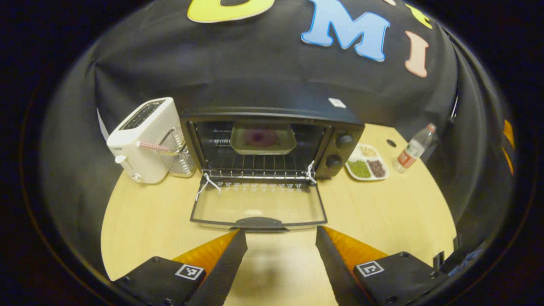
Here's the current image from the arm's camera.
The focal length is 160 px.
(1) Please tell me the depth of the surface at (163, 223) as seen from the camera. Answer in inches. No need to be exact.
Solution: 11
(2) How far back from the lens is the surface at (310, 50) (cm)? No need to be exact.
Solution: 43
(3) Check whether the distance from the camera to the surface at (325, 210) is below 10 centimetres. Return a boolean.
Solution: False
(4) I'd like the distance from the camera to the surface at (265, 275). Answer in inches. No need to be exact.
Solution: 8
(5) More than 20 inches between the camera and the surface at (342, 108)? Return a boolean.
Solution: False
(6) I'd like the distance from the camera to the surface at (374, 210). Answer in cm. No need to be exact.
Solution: 33
